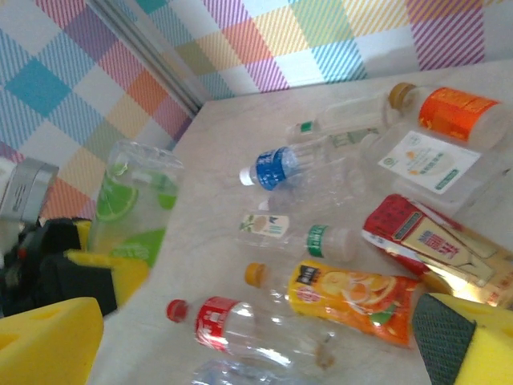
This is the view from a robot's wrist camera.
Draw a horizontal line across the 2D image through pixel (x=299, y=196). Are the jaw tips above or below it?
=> Below
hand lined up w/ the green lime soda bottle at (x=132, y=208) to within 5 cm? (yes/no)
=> No
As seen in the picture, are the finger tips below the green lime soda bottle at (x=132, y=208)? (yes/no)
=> Yes
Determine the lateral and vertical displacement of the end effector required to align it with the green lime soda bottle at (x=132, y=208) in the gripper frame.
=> Left 9.6 cm; down 4.7 cm
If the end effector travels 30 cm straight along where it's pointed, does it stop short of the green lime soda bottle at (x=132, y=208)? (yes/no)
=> No
